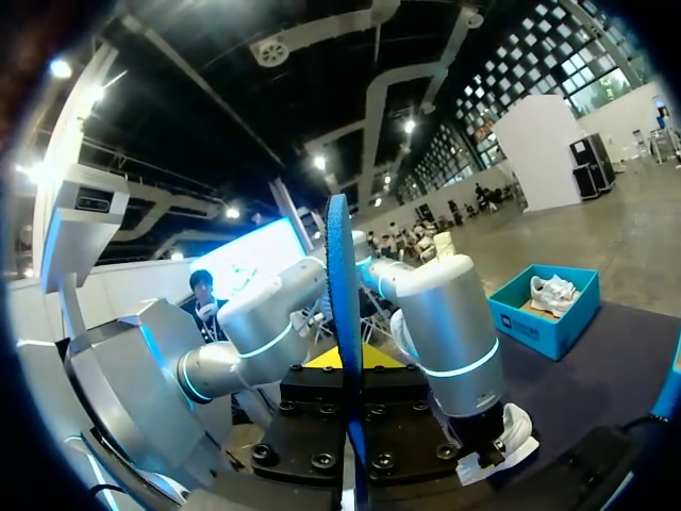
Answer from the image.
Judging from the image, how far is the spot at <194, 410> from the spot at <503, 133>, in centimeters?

725.0 centimeters

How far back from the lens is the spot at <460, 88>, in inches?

198.5 inches

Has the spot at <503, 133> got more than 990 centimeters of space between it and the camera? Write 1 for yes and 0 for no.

0

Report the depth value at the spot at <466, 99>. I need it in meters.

5.189 meters

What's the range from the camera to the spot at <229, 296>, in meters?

1.687 meters

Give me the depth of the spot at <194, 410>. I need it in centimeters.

32.9 centimeters

